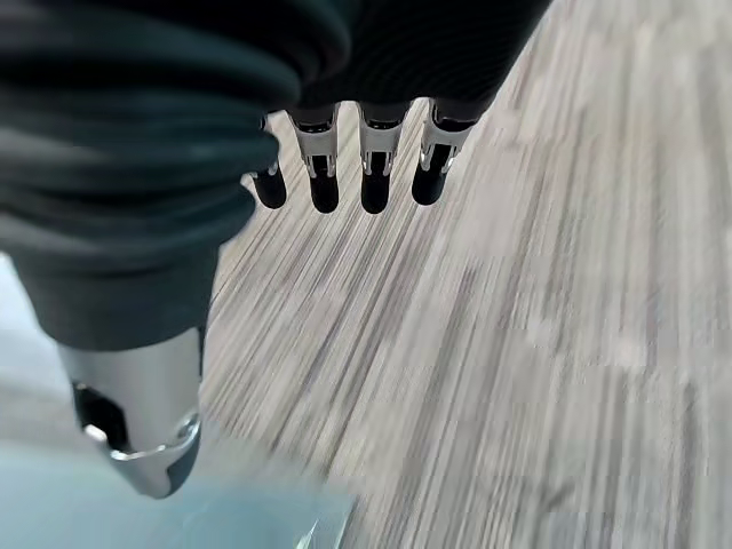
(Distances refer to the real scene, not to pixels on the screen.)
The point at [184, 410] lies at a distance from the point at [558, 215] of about 61 centimeters.
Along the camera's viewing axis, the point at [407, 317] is 56 centimeters out.
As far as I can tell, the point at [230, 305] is 66 centimeters from the camera.
